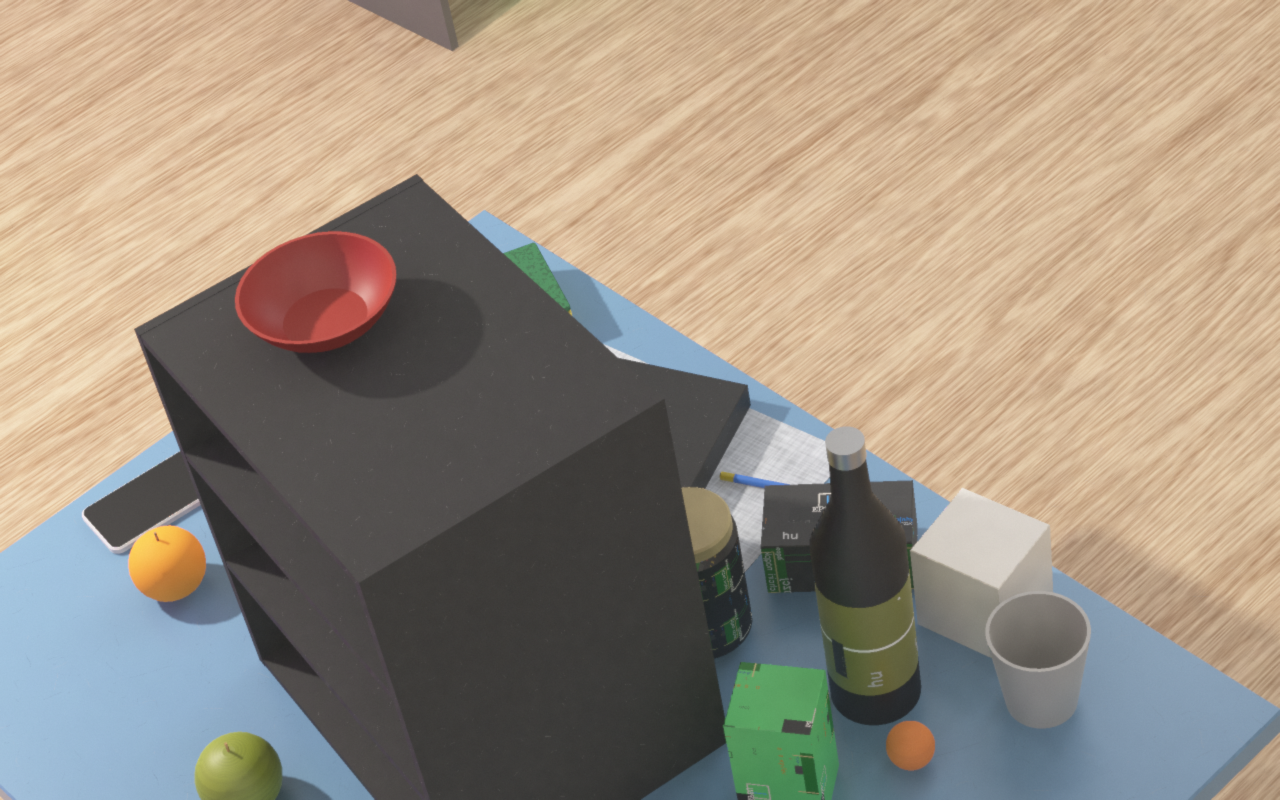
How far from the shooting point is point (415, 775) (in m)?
2.043

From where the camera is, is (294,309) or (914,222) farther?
(914,222)

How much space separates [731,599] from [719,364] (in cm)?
35.8

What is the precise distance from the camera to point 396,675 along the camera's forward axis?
1909mm

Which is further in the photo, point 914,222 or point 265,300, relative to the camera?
point 914,222

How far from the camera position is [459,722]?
1980 millimetres

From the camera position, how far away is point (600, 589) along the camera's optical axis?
6.541ft

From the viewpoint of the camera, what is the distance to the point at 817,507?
2.289 metres

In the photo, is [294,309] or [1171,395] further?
[1171,395]

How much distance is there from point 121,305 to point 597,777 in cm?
172.1

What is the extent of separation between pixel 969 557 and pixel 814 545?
0.547ft

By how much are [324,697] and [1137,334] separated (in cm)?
141.7

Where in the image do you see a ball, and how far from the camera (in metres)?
[910,745], 2.129 metres

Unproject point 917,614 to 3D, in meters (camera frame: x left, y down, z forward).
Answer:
(-0.235, 0.182, 2.252)

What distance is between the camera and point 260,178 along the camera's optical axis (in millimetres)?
3796

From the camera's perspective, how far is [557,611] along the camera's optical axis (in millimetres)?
1978

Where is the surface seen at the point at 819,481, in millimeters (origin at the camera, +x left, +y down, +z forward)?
(-162, 73, 2393)

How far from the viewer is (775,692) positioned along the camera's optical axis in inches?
81.61
